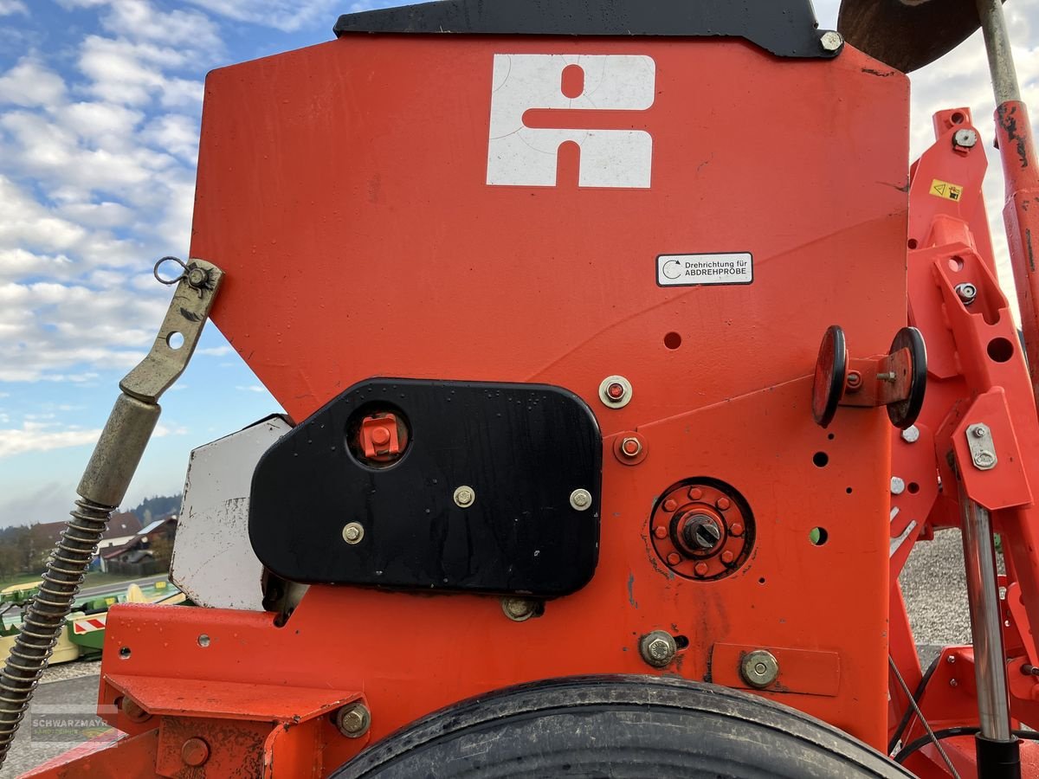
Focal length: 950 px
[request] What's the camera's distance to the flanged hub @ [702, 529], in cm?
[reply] 74.6 cm
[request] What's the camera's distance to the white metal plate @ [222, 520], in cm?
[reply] 83.5 cm
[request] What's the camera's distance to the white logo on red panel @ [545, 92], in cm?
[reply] 81.2 cm
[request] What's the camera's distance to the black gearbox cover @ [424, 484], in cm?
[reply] 75.9 cm
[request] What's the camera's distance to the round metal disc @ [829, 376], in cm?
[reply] 70.4 cm
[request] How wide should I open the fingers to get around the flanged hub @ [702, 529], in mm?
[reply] 83 mm
